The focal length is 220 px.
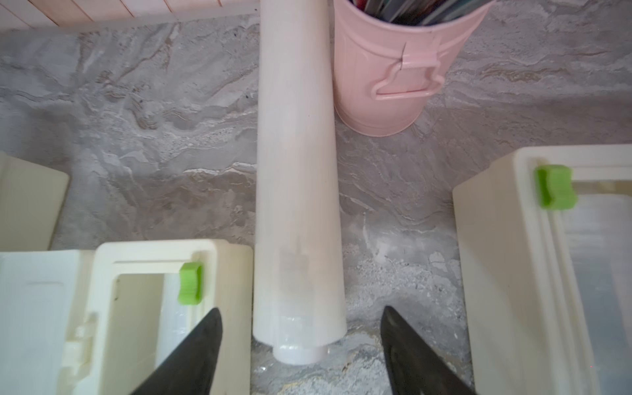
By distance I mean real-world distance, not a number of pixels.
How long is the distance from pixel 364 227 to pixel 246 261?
109 mm

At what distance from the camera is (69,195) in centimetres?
26.2

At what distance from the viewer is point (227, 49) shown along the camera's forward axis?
274 mm

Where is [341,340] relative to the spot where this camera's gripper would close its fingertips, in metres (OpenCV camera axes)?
(0.032, 0.066, 0.095)

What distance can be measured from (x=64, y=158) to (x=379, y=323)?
0.40m

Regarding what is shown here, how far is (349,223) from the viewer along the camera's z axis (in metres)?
0.21

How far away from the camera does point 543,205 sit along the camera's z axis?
120mm

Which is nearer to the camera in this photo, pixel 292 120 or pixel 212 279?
pixel 212 279

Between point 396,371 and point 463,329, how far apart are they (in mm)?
141

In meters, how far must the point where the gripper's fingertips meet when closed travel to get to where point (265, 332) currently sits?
0.06

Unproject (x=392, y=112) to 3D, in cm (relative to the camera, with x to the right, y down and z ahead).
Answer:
(7.3, -6.3, 18.2)

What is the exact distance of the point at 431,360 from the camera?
0.07 meters

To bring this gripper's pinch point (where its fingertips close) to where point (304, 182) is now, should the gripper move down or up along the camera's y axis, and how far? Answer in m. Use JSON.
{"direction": "up", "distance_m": 0.059}

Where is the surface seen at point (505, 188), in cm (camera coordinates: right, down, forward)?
(12.6, -0.4, 13.8)

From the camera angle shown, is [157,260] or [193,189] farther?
[193,189]

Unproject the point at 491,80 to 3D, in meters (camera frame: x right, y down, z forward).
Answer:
(0.186, -0.106, 0.218)

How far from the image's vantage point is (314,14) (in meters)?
0.18

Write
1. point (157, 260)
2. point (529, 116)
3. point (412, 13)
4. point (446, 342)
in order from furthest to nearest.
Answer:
point (529, 116), point (446, 342), point (157, 260), point (412, 13)

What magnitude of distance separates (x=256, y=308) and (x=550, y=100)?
1.020ft

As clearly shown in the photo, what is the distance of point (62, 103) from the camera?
11.61 inches

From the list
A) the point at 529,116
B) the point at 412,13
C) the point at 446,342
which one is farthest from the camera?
the point at 529,116

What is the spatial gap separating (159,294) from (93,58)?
0.32 metres

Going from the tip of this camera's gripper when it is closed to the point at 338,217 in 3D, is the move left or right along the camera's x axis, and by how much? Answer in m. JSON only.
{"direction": "right", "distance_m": 0.025}

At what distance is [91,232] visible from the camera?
0.814 ft

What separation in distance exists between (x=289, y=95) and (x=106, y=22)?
0.35 metres

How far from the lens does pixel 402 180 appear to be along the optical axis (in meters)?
0.21
